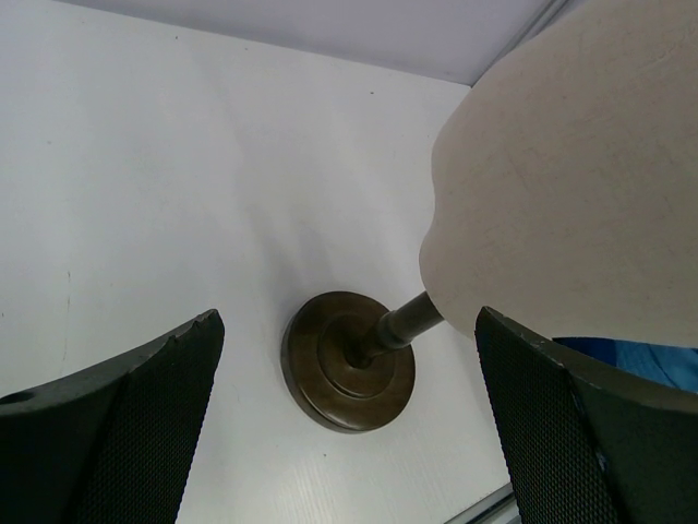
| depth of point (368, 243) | 56.6 cm |
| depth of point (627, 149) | 17.1 cm |
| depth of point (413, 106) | 77.4 cm |
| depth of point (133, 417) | 8.8 cm |
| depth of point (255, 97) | 59.3 cm |
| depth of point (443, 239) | 26.3 cm |
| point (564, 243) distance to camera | 20.5 cm |
